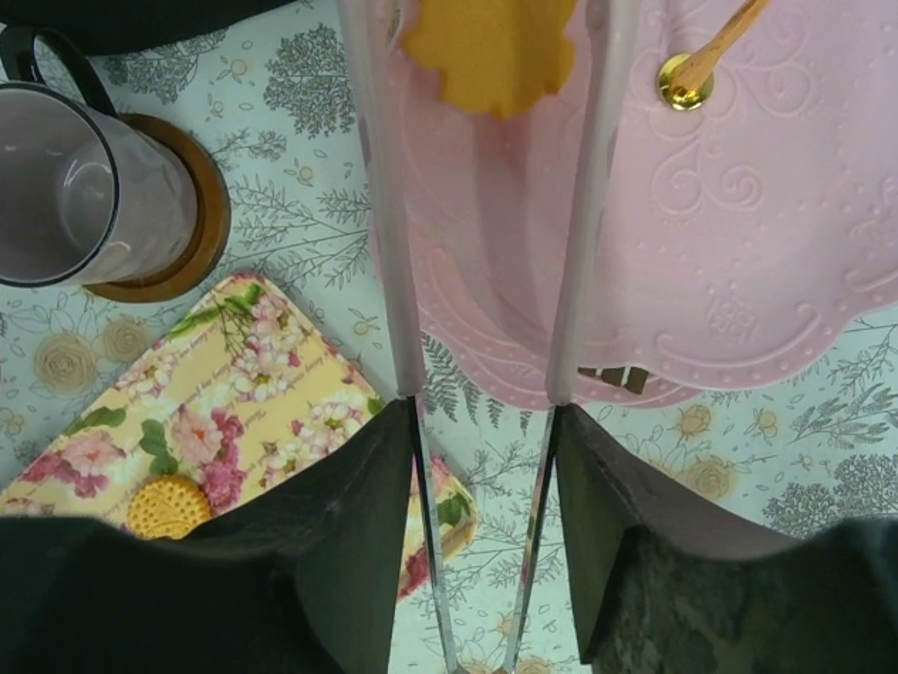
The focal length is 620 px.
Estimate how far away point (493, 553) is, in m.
0.39
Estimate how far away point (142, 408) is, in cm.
37.6
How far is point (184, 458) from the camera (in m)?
0.38
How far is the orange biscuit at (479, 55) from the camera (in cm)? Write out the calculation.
Actual span ≈ 3.2 cm
Edge pixels: (407, 55), (574, 55)
Apparent span = 574 − 407 = 167 px
Distance from the camera = focal length × actual span / apparent span = 620 × 3.2 / 167 = 11.9 cm
